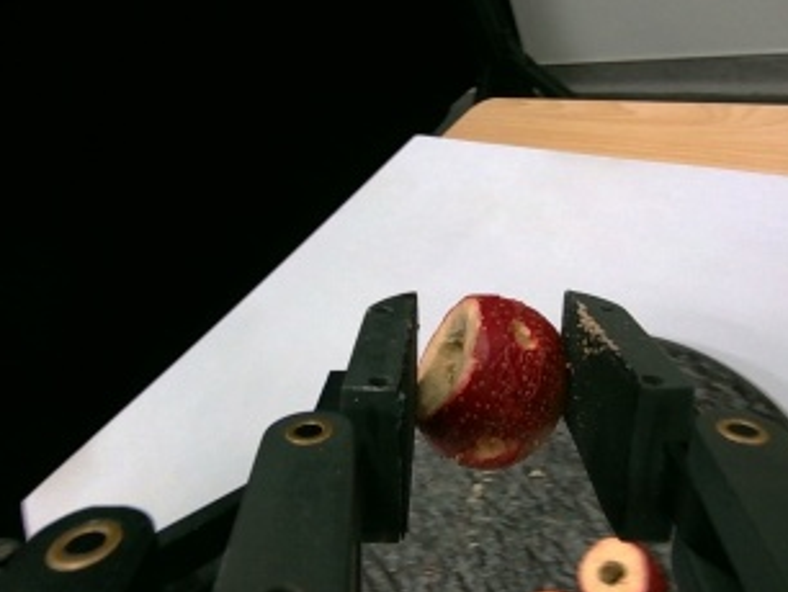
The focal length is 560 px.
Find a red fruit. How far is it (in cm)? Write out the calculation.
Position in the image: (493, 371)
Endpoints: (491, 294), (491, 467)
Span in the image = 467 − 294 = 173 px
Real span ≈ 2.8 cm
Depth = focal length × real span ÷ span in the image = 560 × 2.8 ÷ 173 = 9.1 cm
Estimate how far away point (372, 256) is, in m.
0.483
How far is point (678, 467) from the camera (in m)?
0.067
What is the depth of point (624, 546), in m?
0.210
